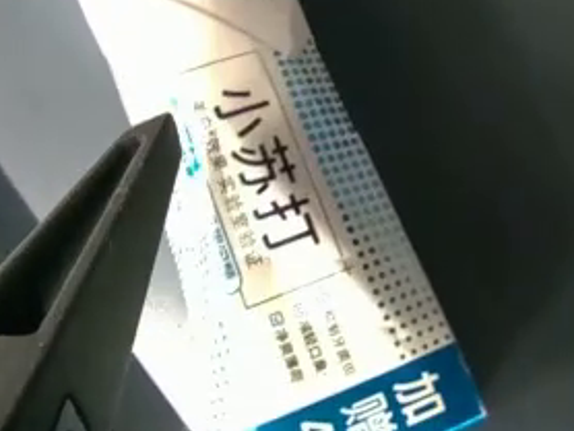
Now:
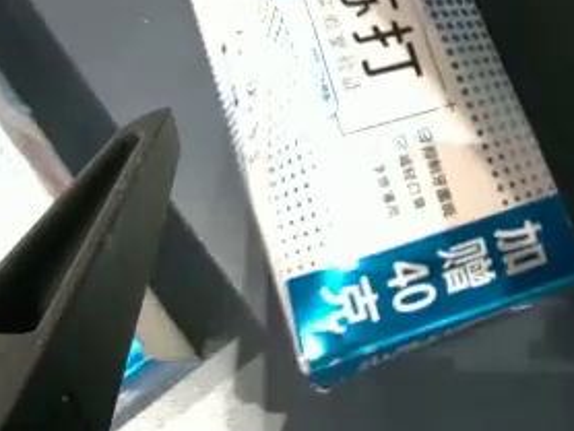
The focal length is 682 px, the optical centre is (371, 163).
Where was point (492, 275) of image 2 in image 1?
[393, 427]
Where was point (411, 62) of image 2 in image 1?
[309, 232]
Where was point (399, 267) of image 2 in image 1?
[306, 426]
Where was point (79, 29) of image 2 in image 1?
[38, 190]
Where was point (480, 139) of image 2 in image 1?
[376, 298]
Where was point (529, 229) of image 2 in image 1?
[427, 380]
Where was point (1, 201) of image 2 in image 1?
out of view
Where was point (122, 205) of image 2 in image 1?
on the gripper
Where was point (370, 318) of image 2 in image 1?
out of view
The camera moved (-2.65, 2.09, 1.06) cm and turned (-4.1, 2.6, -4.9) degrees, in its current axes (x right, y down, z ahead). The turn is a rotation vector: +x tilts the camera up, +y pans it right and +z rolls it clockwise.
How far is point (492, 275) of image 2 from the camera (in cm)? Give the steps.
In image 1: (393, 427)
Lens distortion: small
With the camera's turn undone = (393, 427) rotated by (4.1, -2.6, 4.9) degrees = (342, 372)
Disparity in x = 342 - 492 = -150 px
Pixels from centre = 342 - 371 = -29 px
Depth = (focal length × move right - pixels from centre × move ahead) / disparity = (682 × (-2.65) - (-29) × 1.06) / (-150) = (-1807.3 - (-30.74)) / (-150) = -1776.56 / (-150) = 11.8 cm
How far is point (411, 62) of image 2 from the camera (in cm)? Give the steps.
In image 1: (309, 232)
Lens distortion: small
With the camera's turn undone = (309, 232) rotated by (4.1, -2.6, 4.9) degrees = (274, 176)
Disparity in x = 274 - 411 = -137 px
Pixels from centre = 274 - 371 = -97 px
Depth = (focal length × move right - pixels from centre × move ahead) / disparity = (682 × (-2.65) - (-97) × 1.06) / (-137) = (-1807.3 - (-102.82)) / (-137) = -1704.48 / (-137) = 12.4 cm
